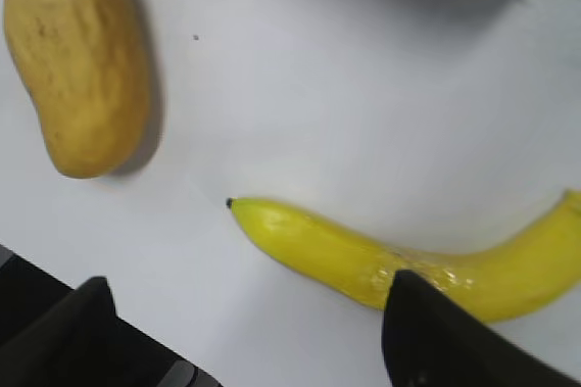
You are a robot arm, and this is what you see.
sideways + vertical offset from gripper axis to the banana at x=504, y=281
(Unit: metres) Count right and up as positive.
+0.124, -0.059
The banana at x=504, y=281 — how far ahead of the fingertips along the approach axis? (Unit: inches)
4.2
